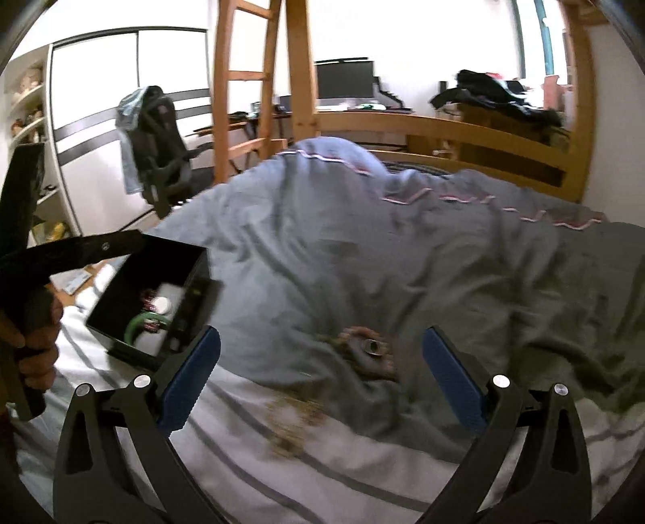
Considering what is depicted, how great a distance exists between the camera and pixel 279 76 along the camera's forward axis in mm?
1811

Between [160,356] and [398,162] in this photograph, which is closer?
[160,356]

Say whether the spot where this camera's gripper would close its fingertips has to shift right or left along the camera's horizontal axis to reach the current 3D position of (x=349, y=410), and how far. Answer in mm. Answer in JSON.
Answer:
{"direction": "right", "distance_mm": 24}

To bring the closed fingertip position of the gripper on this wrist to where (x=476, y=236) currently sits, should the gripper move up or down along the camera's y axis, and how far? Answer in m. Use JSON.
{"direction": "up", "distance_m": 0.067}

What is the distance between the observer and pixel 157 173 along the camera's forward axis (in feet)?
3.78

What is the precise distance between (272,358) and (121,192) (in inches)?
85.38

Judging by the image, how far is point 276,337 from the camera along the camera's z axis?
0.882 ft

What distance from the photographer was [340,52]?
1.54m

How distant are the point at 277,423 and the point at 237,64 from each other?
2816 millimetres

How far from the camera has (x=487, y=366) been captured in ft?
0.55

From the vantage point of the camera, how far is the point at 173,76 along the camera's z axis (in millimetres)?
1590

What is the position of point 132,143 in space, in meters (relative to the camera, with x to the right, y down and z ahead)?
(-1.065, -0.655, 0.981)

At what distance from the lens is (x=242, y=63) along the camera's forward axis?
1816 millimetres

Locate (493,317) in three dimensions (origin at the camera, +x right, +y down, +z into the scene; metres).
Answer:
(0.171, 0.057, 0.202)

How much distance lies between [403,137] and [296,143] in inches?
51.37

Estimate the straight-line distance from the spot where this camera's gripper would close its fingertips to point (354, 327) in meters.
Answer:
0.15

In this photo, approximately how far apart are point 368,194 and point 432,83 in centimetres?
171.6

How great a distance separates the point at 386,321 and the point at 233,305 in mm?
191

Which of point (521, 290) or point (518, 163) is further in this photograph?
point (518, 163)

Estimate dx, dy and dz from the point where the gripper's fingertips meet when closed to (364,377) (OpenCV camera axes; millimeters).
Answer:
(41, 80, 98)

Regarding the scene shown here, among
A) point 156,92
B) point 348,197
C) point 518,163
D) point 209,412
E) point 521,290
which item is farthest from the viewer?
point 156,92

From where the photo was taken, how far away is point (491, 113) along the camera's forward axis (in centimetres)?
61.7

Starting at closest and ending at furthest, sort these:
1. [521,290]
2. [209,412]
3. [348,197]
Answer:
[209,412]
[521,290]
[348,197]

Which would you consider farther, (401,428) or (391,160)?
(391,160)

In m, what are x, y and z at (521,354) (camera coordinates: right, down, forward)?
(0.208, 0.098, 0.184)

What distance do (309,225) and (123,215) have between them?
2.08 meters

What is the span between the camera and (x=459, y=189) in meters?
0.50
